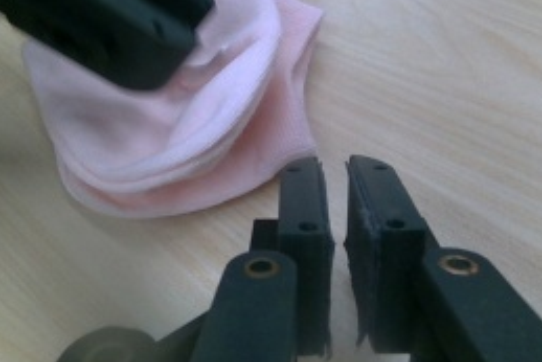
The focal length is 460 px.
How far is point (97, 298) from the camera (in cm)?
12.1
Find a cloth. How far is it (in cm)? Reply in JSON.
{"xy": [145, 174], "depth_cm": 12.0}
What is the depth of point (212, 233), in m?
0.129
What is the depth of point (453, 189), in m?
0.131
